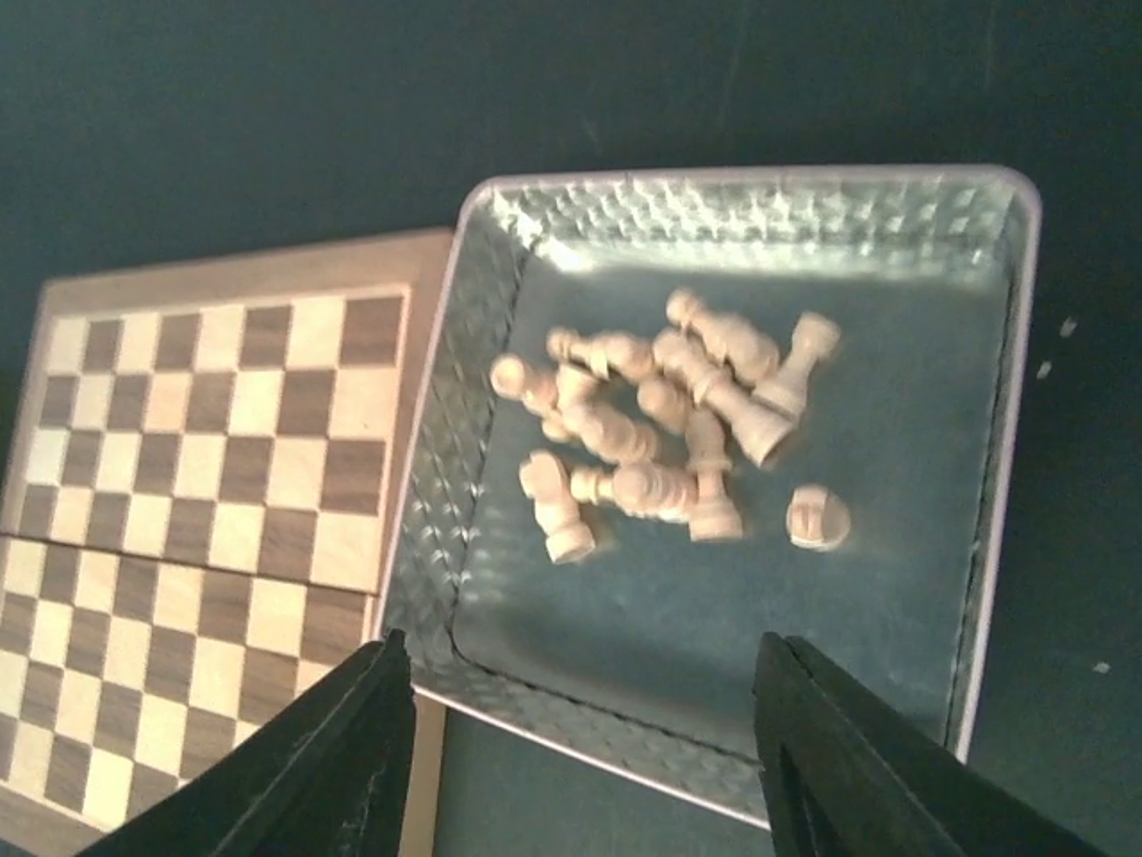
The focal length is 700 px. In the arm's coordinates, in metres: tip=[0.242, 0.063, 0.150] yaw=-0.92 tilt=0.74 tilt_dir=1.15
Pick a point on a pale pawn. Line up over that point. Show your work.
Pale pawn: pixel (732, 340)
Going straight down, the gripper lands at: (758, 606)
Error right in the picture: about -0.001 m
Error up in the picture: about 0.083 m
Picture right, in the arm's axes = (cos(yaw), sin(yaw)) = (cos(-0.92), sin(-0.92)) = (0.606, -0.796)
Picture up, in the arm's axes = (-sin(yaw), cos(yaw)) = (0.796, 0.606)
Move = error right * picture right + error up * picture up = -0.001 * (0.606, -0.796) + 0.083 * (0.796, 0.606) = (0.065, 0.051) m
Target = tip + move = (0.242, 0.063) + (0.065, 0.051) = (0.307, 0.114) m
Distance to move = sqrt(0.065^2 + 0.051^2) = 0.083 m
Lined up already (within 0.02 m)? 0.083 >= 0.02, so no
